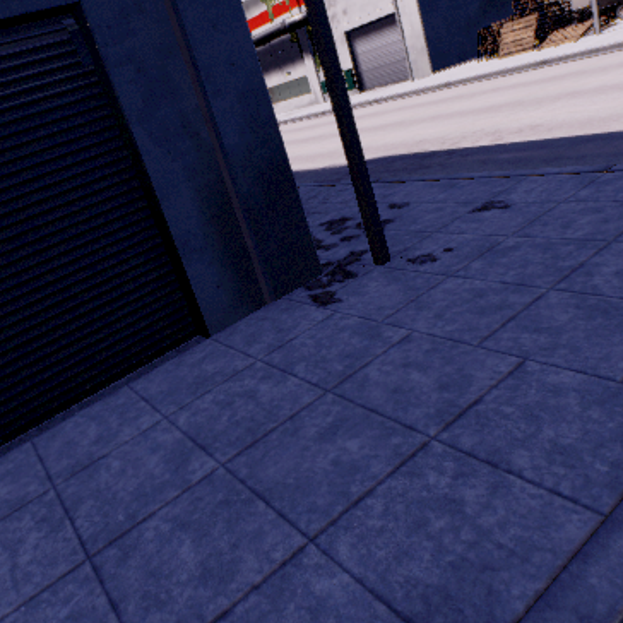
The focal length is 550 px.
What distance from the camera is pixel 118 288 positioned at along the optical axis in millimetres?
6955

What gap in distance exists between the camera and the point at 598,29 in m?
26.5

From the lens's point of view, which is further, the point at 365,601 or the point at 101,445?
the point at 101,445

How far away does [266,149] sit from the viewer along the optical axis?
7368mm

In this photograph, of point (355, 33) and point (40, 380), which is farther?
point (355, 33)

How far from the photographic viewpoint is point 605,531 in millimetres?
3387

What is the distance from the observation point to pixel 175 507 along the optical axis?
446 centimetres

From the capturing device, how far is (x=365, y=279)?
25.2ft

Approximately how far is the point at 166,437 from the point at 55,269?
8.73ft

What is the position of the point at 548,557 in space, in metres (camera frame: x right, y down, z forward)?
(1.28, 1.34, 3.35)

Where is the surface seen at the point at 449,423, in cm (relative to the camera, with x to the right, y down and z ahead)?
(104, 86, 456)

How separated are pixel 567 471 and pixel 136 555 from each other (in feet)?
10.0

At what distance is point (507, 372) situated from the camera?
4974mm

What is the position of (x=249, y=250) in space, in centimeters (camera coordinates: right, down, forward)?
(-93, -88, 770)

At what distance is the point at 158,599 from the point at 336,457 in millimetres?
1651

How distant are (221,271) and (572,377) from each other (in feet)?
14.6

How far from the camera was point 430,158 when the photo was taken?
1465cm

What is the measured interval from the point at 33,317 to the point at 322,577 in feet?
15.5

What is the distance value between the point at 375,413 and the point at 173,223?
369cm

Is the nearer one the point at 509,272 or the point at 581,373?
the point at 581,373

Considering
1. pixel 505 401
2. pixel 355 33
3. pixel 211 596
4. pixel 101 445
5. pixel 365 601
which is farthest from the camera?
pixel 355 33

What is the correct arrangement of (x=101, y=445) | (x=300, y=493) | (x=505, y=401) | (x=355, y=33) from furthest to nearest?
(x=355, y=33) → (x=101, y=445) → (x=505, y=401) → (x=300, y=493)

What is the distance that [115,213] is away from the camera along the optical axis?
6757mm
